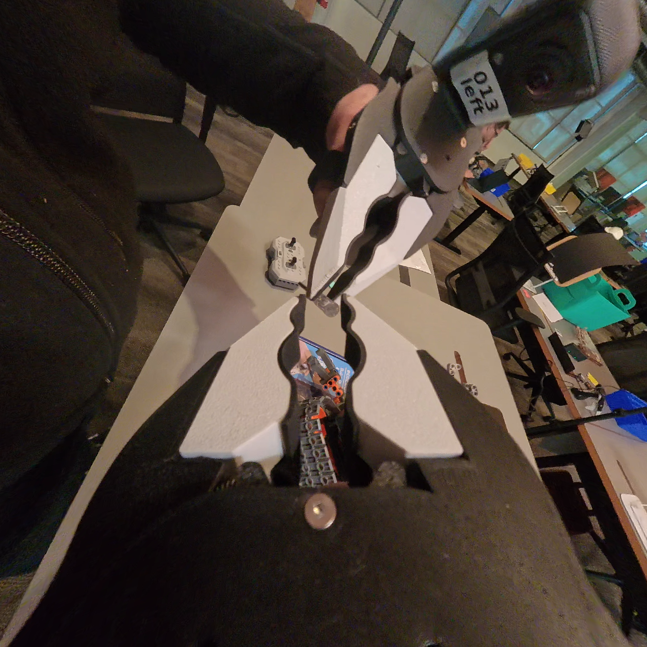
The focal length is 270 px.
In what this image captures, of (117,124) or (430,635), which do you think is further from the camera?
(117,124)

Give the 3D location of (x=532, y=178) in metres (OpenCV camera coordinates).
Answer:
(3.395, -2.365, 4.414)

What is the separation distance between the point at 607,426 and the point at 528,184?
4.535 metres

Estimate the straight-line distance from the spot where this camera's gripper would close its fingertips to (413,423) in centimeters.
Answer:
9.5

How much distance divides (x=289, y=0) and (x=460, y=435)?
5.053 meters

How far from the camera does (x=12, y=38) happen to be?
0.136 m

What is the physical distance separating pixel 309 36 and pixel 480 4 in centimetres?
785.4

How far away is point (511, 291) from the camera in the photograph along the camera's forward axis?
1540 millimetres

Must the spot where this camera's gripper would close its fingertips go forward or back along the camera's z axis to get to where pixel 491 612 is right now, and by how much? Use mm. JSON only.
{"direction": "back", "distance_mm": 114}

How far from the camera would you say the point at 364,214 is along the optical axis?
0.160 m

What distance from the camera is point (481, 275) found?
183.2 centimetres

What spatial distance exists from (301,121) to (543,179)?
5697mm

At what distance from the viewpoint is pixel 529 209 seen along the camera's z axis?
4.524 m

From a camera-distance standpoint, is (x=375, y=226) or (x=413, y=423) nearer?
(x=413, y=423)

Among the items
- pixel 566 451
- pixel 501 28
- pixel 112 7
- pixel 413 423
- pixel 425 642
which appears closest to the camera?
pixel 425 642

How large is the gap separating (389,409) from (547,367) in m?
2.051

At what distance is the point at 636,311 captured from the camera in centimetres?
462.1

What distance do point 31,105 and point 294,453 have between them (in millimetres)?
307

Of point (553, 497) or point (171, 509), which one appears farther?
point (553, 497)

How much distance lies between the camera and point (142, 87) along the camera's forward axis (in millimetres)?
1094

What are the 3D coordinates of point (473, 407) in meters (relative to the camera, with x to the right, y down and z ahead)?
(0.041, 0.023, 0.074)

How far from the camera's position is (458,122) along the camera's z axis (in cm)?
18.2

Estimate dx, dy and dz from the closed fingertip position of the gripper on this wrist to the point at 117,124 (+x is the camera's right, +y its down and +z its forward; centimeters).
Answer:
(-83.5, -78.9, 94.5)

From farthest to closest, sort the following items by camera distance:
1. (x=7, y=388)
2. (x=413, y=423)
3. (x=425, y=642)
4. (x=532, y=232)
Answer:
1. (x=532, y=232)
2. (x=7, y=388)
3. (x=413, y=423)
4. (x=425, y=642)

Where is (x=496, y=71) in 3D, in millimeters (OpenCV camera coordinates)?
(91, -132, 143)

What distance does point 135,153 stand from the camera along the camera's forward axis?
1055 millimetres

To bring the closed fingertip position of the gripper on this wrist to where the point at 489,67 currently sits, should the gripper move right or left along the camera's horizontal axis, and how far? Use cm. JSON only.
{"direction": "right", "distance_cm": 8.7}
